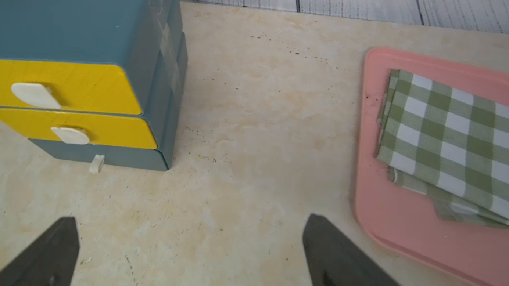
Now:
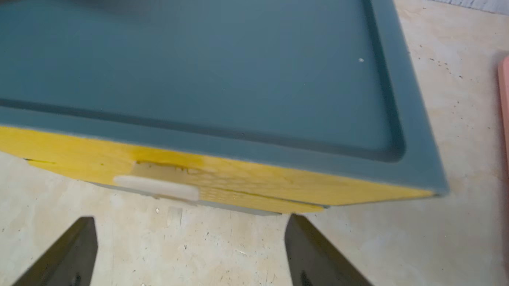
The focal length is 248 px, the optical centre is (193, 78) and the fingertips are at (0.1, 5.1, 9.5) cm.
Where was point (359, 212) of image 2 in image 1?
[241, 166]
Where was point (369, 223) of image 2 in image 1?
[247, 174]
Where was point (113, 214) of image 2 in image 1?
[61, 177]
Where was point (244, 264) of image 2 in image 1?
[150, 206]
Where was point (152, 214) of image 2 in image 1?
[89, 176]
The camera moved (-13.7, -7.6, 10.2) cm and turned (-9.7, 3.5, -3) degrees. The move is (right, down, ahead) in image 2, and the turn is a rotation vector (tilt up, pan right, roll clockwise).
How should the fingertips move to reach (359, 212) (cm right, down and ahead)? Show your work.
In image 1: (241, 166)
Lens distortion: small
With the camera's turn undone = (241, 166) rotated by (9.7, -3.5, 3) degrees = (220, 122)
Shift in x = 220 - 359 = -139 px
Pixels from centre = 220 - 193 = 27 px
Depth = (focal length * move right - pixels from centre * move ahead) / shift = (248 * (-13.7) - 27 * 10.2) / (-139) = (-3397.6 - 275.4) / (-139) = -3673 / (-139) = 26.4 cm
Right of the camera ~ 17.8 cm
Down from the camera ~ 13.2 cm
Offset = (right, down, depth) - fingertips = (17.8, 13.2, 26.4) - (0.1, 5.1, 9.5) = (17.7, 8.1, 16.9) cm
Is that point where the fingertips would close? no
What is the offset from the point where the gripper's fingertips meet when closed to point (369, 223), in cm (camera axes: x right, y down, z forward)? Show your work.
In image 1: (247, 174)
Lens distortion: small
With the camera's turn undone = (247, 174) rotated by (9.7, -3.5, 3) degrees = (225, 130)
Shift in x = 225 - 369 = -144 px
Pixels from centre = 225 - 193 = 32 px
Depth = (focal length * move right - pixels from centre * move ahead) / shift = (248 * (-13.7) - 32 * 10.2) / (-144) = (-3397.6 - 326.4) / (-144) = -3724 / (-144) = 25.9 cm
Right of the camera ~ 18.5 cm
Down from the camera ~ 14.2 cm
Offset = (right, down, depth) - fingertips = (18.5, 14.2, 25.9) - (0.1, 5.1, 9.5) = (18.4, 9.1, 16.4) cm
Is that point where the fingertips would close? no
